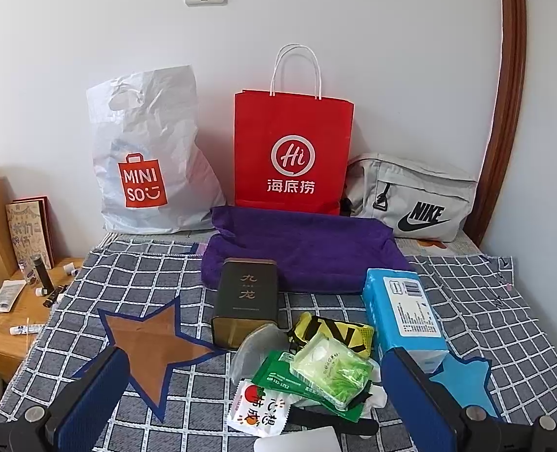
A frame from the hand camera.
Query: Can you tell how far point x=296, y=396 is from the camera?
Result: 28.1 centimeters.
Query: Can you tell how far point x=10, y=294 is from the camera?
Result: 56.7 centimeters.
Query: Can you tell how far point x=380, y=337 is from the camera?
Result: 35.4 centimeters.
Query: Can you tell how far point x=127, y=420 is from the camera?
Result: 24.5 centimeters.
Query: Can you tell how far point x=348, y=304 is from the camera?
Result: 45.0 centimeters.
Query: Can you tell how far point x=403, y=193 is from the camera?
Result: 61.9 centimeters.
